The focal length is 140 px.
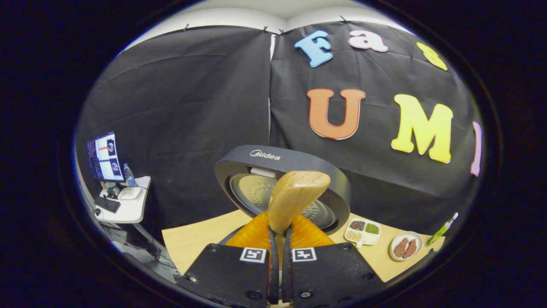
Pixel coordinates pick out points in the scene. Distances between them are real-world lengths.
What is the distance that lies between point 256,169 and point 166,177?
1119 mm

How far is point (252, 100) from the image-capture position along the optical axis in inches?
29.96

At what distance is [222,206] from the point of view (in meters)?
1.155

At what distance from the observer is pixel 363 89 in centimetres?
50.0

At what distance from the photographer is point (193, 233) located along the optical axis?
373 mm

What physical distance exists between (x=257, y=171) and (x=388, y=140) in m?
0.655

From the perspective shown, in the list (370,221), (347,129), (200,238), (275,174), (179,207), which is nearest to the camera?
(275,174)

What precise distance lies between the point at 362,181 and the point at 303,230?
653 mm

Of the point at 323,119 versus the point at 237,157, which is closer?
the point at 237,157

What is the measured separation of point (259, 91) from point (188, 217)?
1.333 meters

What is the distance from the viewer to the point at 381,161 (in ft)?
1.683

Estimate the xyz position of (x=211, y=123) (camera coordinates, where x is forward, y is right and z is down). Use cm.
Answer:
(85.0, -44.6, -25.9)

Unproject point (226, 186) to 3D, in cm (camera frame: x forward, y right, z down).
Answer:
(19.7, -7.6, 5.2)

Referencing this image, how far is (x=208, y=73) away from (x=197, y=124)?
45.0cm

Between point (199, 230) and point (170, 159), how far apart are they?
2.507ft

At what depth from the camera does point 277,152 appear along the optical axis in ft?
0.455

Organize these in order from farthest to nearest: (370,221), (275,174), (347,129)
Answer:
(347,129) → (370,221) → (275,174)

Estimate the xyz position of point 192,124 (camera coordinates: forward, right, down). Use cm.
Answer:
(89.3, -64.4, -28.2)

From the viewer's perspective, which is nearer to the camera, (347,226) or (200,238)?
(200,238)

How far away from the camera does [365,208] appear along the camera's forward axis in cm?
57.7

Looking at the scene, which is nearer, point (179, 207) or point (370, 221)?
point (370, 221)

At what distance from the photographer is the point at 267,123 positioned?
875 mm

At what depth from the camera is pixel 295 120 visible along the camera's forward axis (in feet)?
2.569
